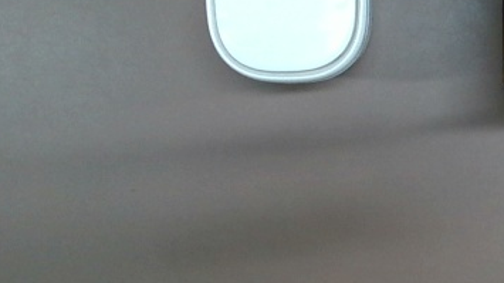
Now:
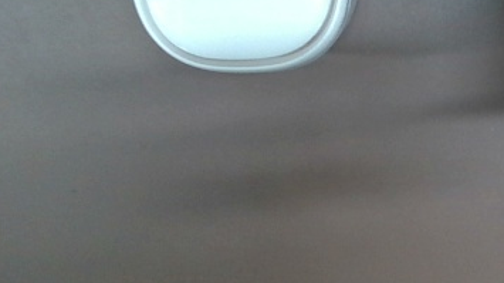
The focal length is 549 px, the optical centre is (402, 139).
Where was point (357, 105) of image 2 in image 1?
[368, 120]
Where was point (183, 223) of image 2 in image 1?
[222, 218]
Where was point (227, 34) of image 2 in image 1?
[276, 53]
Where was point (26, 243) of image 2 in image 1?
[90, 235]
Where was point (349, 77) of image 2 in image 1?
[363, 97]
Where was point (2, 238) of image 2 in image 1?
[70, 230]
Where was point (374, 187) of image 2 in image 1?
[381, 188]
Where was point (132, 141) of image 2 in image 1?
[185, 148]
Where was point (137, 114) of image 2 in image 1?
[190, 126]
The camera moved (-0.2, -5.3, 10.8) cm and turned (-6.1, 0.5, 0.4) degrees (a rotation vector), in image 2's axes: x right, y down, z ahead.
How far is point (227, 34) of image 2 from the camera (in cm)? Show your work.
Match in image 1: (276, 53)
Lens distortion: small
Without the rotation = (276, 53) rotated by (6.1, -0.5, -0.4) degrees = (267, -7)
Disparity in y = -7 - 34 = -41 px
Pixels from centre = -7 - 139 = -146 px
Depth = (focal length × move down - pixels from centre × move ahead) / disparity = (549 × (-5.3) - (-146) × 10.8) / (-41) = (-2909.7 - (-1576.8)) / (-41) = -1332.9 / (-41) = 32.5 cm
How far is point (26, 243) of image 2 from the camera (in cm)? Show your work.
Match in image 1: (90, 235)
Lens distortion: too large to triangulate
Depth ≈ 51.5 cm
